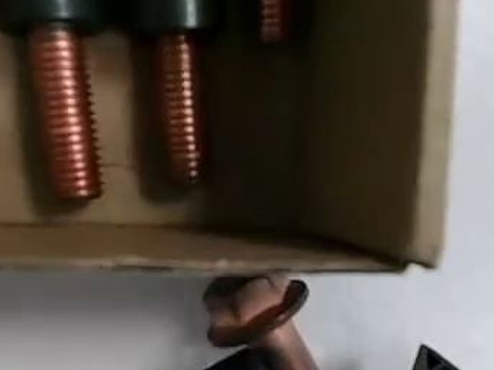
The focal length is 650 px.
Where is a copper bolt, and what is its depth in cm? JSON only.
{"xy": [57, 48], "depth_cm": 11.5}
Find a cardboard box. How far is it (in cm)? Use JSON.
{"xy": [331, 131], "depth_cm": 11.4}
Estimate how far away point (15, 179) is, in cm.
12.6
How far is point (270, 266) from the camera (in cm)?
8.5
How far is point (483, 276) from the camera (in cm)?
14.5
